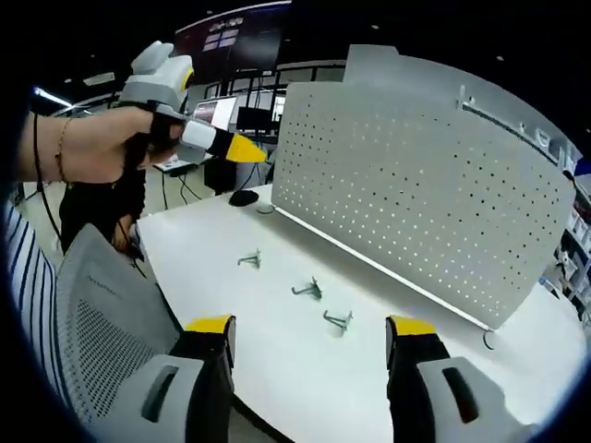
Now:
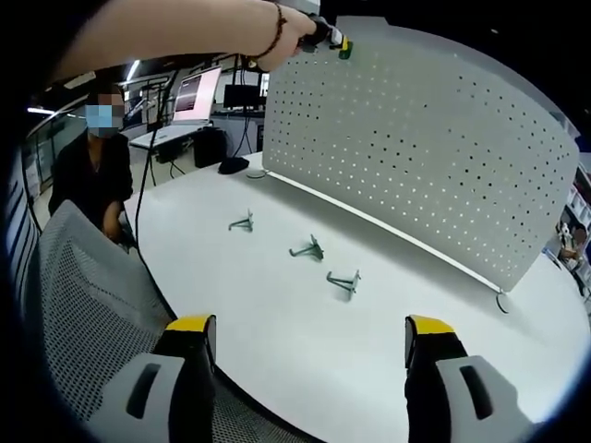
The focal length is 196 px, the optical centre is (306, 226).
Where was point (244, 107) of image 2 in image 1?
[256, 131]
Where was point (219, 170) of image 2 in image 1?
[230, 201]
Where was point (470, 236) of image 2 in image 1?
[460, 280]
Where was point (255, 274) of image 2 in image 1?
[260, 309]
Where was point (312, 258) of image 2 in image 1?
[312, 297]
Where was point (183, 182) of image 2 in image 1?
[196, 209]
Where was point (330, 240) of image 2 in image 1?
[329, 281]
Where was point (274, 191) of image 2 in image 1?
[281, 229]
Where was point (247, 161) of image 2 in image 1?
[256, 195]
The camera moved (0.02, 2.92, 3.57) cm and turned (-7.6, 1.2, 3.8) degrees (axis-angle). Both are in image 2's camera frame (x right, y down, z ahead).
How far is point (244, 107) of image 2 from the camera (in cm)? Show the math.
In image 1: (256, 131)
Lens distortion: too large to triangulate
Estimated depth ≈ 242.0 cm
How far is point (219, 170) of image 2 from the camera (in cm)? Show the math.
In image 1: (230, 201)
Lens distortion: too large to triangulate
Estimated depth ≈ 50.4 cm
